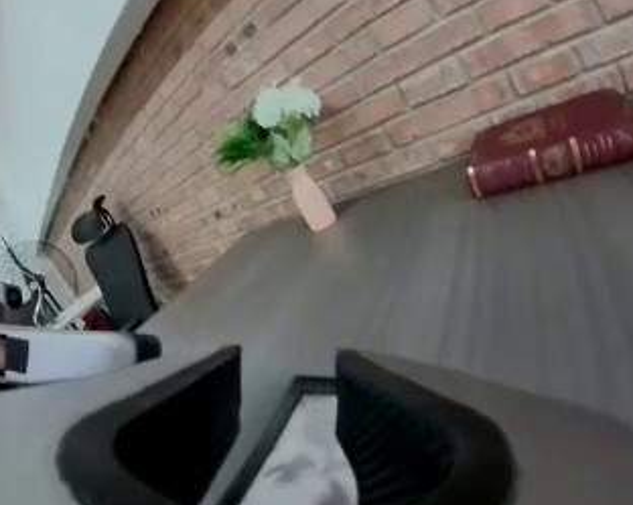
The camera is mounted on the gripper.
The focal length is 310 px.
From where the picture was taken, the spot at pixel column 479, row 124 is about 19.3 inches away.
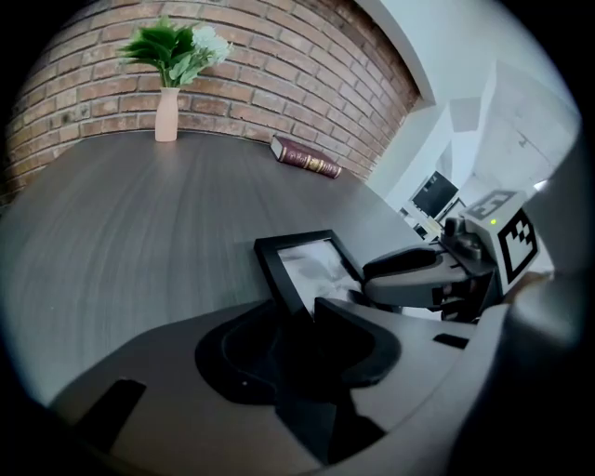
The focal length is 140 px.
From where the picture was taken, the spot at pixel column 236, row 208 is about 7.0 inches away.
